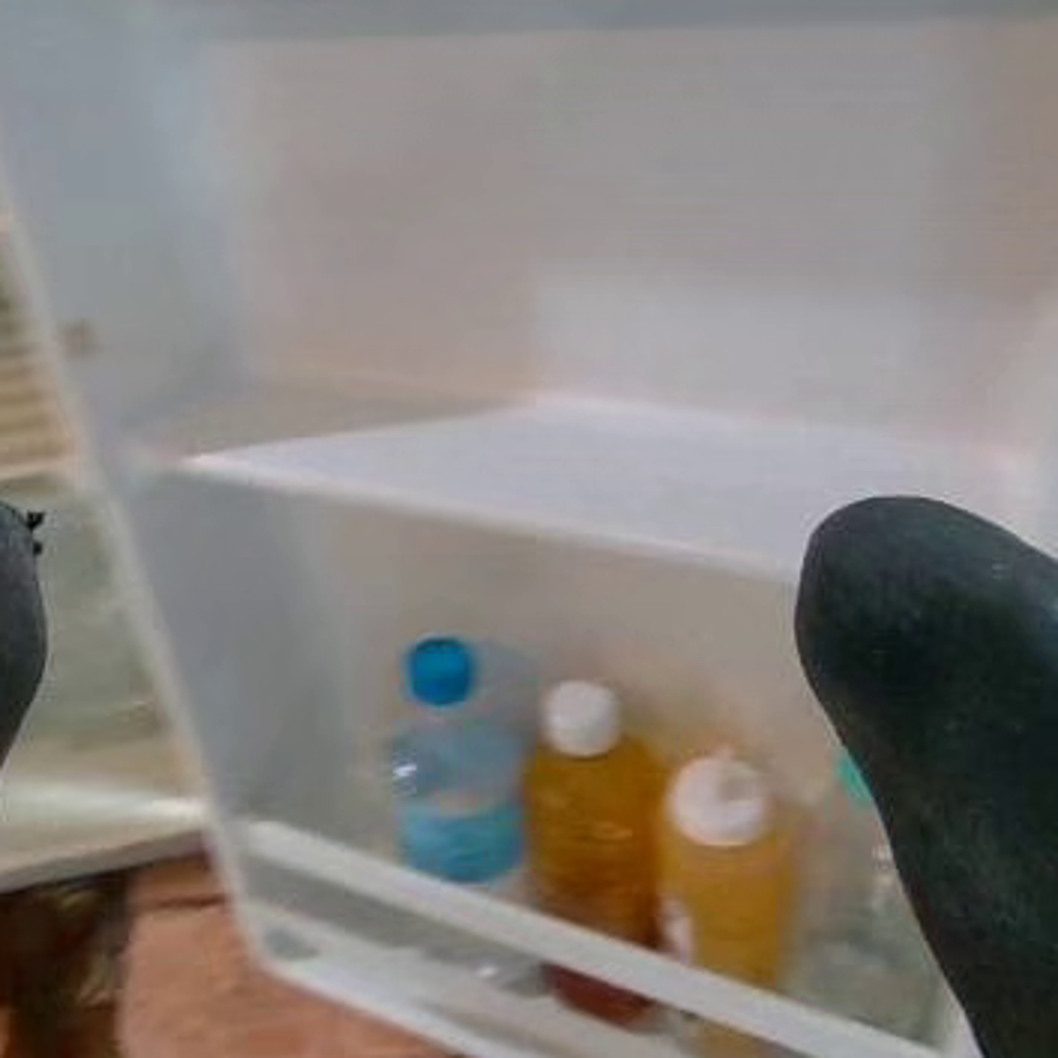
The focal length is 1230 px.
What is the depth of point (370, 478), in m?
0.45
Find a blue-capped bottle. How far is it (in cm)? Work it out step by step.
Location: (454, 753)
Endpoints: (390, 763), (522, 766)
Apparent span = √((522 - 390)² + (766 - 763)²) = 132 px
Physical span ≈ 6.1 cm
Depth = focal length × physical span / apparent span = 1230 × 6.1 / 132 = 56.8 cm
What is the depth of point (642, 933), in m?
0.55
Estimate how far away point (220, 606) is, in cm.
55.3
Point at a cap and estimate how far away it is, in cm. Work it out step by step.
Location: (579, 711)
Endpoints: (543, 719), (618, 719)
Apparent span = 618 - 543 = 75 px
Physical span ≈ 3.2 cm
Depth = focal length × physical span / apparent span = 1230 × 3.2 / 75 = 52.5 cm
